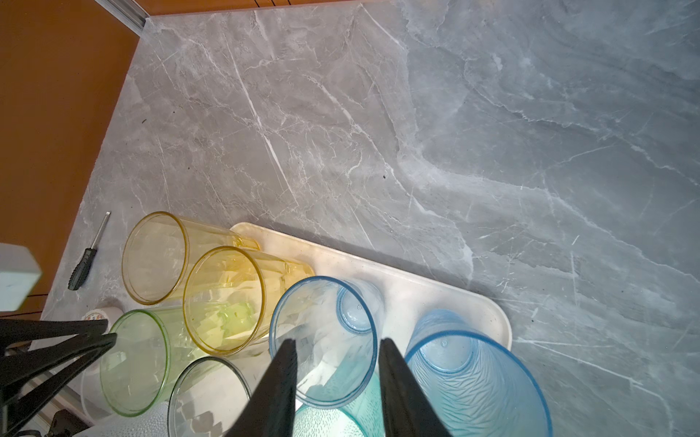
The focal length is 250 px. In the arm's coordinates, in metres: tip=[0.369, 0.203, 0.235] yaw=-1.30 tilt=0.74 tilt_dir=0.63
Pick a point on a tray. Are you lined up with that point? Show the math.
Tray: pixel (414, 295)
Spot straight below the gripper: (374, 315)
Gap right in the image ~ 0.023 m
Gap up in the image ~ 0.001 m
Image right, in the arm's axes = (cos(yaw), sin(yaw)) = (cos(-1.30), sin(-1.30)) = (0.267, -0.964)
Image up, in the arm's axes = (-sin(yaw), cos(yaw)) = (0.964, 0.267)
Move = gap right * image right + gap up * image up = 0.023 * (0.267, -0.964) + 0.001 * (0.964, 0.267) = (0.007, -0.022) m
Target = tip + move = (0.369, 0.203) + (0.007, -0.022) = (0.376, 0.181) m
Length of the move = sqrt(0.007**2 + (-0.022)**2) = 0.023 m
Lined up (within 0.02 m)? 0.023 >= 0.02, so no
